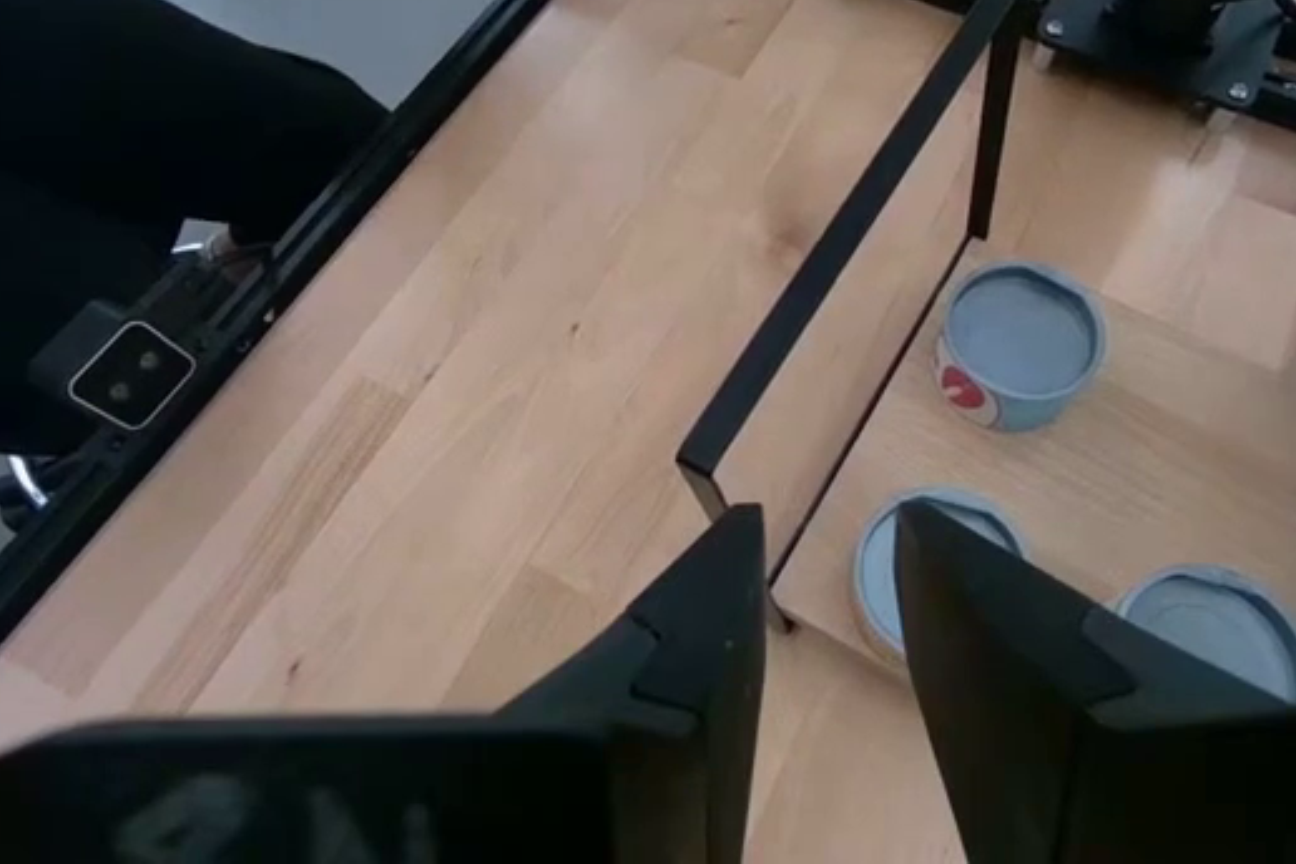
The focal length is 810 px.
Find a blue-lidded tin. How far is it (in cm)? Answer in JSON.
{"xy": [1023, 325], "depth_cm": 33.2}
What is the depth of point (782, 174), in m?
0.445
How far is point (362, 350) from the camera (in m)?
0.407
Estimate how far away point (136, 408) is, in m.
0.370
